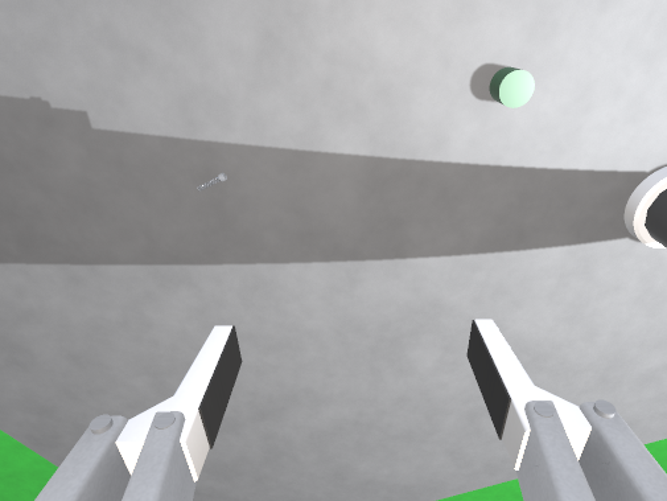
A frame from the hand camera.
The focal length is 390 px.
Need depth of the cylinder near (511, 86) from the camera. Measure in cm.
Roughly 33 cm
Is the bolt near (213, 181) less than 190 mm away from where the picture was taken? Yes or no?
No
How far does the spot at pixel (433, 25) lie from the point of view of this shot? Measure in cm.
Roughly 34 cm
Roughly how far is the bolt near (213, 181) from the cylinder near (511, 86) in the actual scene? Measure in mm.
Roughly 294 mm
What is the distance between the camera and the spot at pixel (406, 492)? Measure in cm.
Roughly 68 cm
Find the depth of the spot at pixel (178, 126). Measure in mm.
Roughly 395 mm
